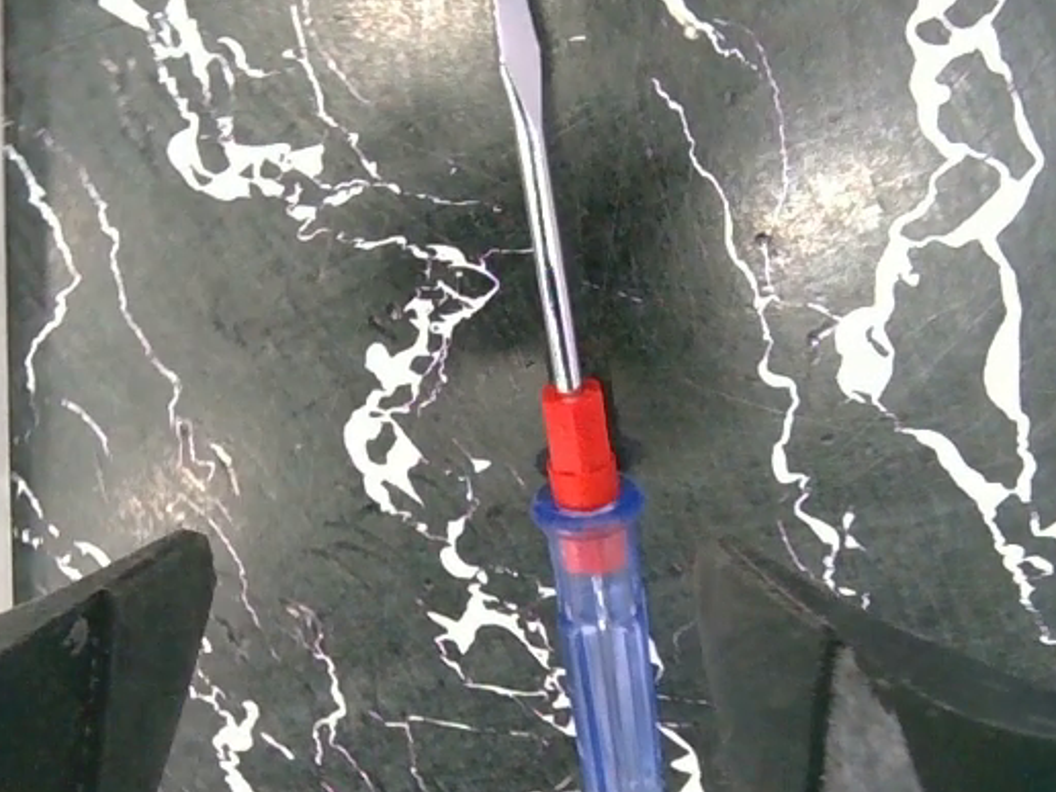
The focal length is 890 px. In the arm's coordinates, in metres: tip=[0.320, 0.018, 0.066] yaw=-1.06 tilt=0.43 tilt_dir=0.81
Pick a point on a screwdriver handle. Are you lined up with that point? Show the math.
Screwdriver handle: pixel (592, 539)
Where the gripper would land: (488, 418)
Gap right in the picture ≈ 0.024 m
Gap up in the picture ≈ -0.017 m
Picture right, in the arm's axes = (cos(yaw), sin(yaw)) = (cos(-1.06), sin(-1.06)) = (0.489, -0.872)
Picture up, in the arm's axes = (-sin(yaw), cos(yaw)) = (0.872, 0.489)
Move = gap right × picture right + gap up × picture up = 0.024 × (0.489, -0.872) + (-0.017) × (0.872, 0.489) = (-0.003, -0.029) m
New position = tip + move = (0.320, 0.018) + (-0.003, -0.029) = (0.317, -0.011) m
Distance to move = √((-0.003)² + (-0.029)²) = 0.029 m
Lined up (within 0.02 m)? 0.029 ≥ 0.02, so no
